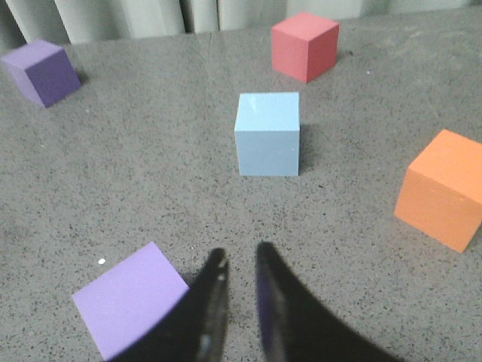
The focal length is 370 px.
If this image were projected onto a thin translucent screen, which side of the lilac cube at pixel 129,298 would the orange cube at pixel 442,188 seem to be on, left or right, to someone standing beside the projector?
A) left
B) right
B
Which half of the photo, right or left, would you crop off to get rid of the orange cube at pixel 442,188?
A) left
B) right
B
